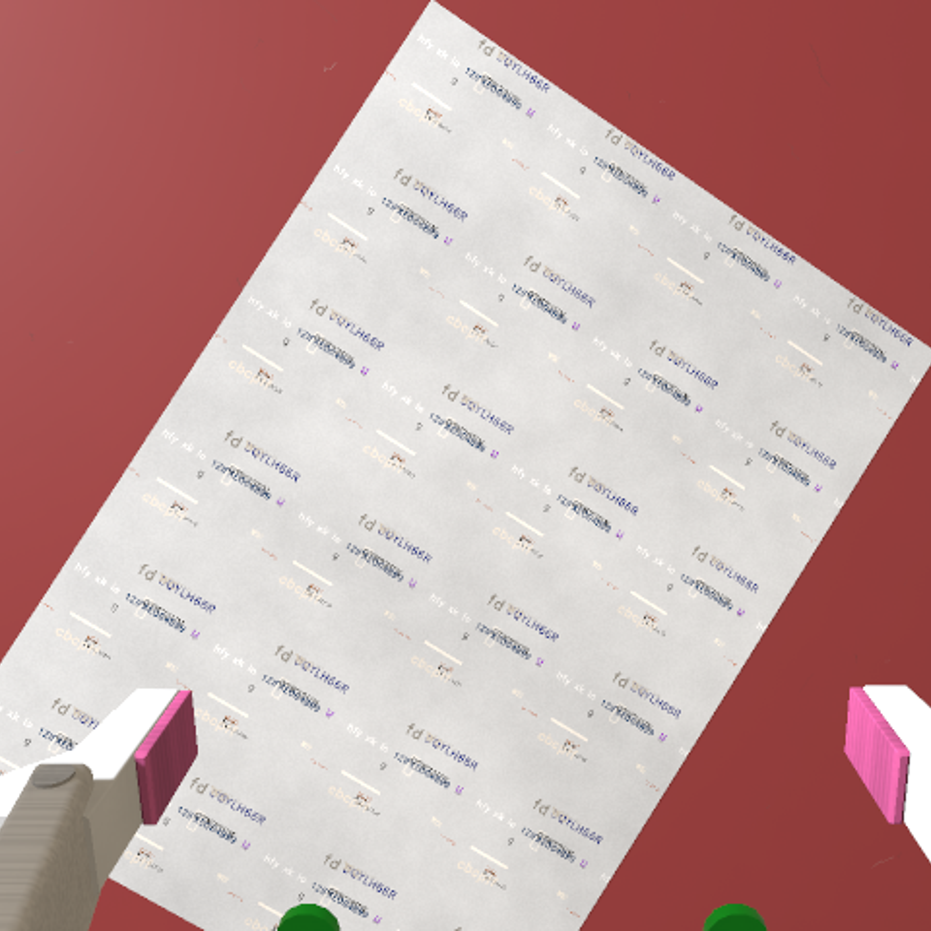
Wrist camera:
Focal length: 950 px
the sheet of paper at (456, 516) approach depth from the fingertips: 18 cm
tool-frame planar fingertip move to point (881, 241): 13 cm right, 6 cm up
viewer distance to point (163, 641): 31 cm
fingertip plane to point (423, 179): 20 cm
